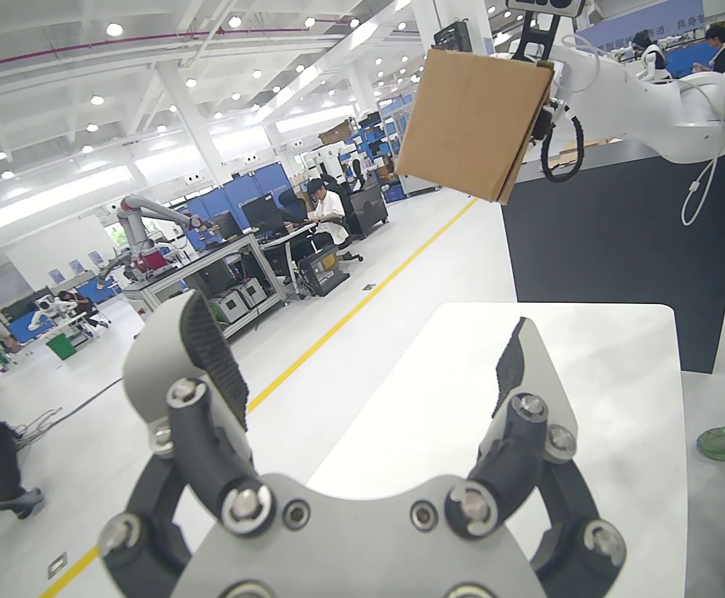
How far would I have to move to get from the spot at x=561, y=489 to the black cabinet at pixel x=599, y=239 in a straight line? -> ~1.33 metres
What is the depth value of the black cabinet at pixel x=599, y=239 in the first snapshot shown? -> ~1.08 metres
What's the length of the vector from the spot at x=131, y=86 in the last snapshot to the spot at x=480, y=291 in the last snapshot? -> ~7.27 metres
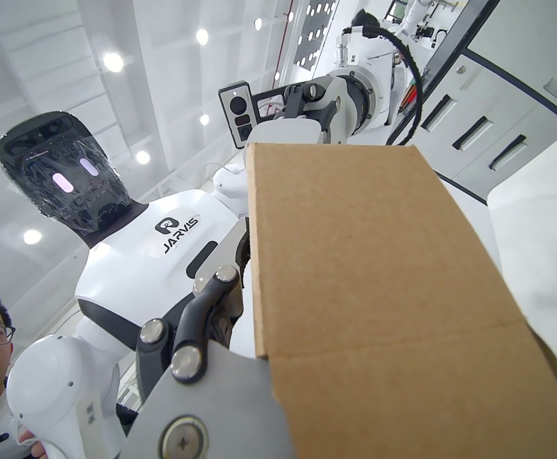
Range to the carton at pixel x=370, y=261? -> ~0.07 metres
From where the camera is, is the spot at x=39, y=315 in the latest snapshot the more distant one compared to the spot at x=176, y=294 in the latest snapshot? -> yep
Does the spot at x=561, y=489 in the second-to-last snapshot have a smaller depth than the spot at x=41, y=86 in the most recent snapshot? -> yep
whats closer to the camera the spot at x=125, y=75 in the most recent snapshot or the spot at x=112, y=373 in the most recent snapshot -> the spot at x=112, y=373 in the most recent snapshot
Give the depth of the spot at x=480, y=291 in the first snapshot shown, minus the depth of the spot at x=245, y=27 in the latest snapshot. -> -2.54 metres
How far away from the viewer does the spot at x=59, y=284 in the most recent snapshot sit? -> ~3.81 metres
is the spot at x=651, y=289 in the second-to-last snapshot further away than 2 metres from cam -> nope
